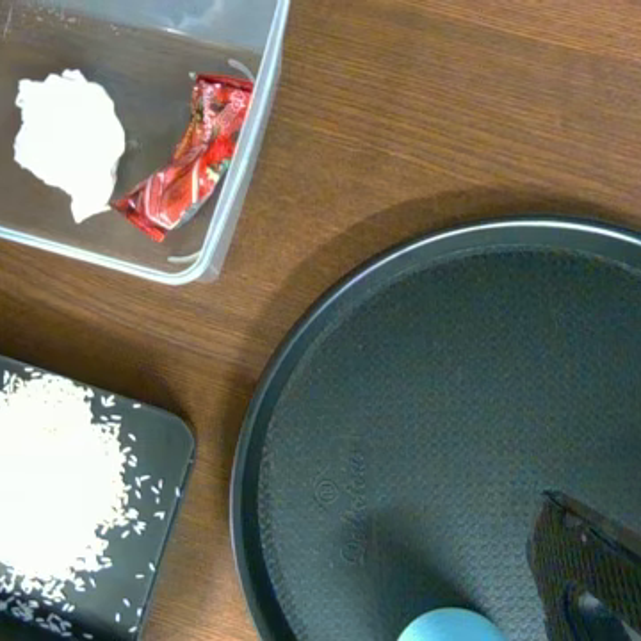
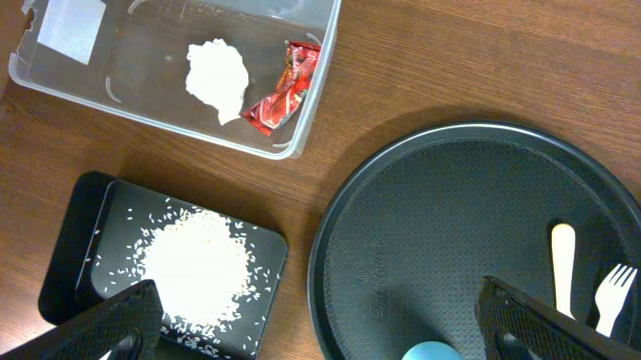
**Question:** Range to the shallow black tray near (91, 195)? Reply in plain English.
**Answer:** Depth: 0.407 m.

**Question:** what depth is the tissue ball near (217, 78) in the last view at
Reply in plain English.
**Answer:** Estimated at 0.388 m.

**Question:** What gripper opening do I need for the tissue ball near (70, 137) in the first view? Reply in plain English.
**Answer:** That'd be about 0.075 m.

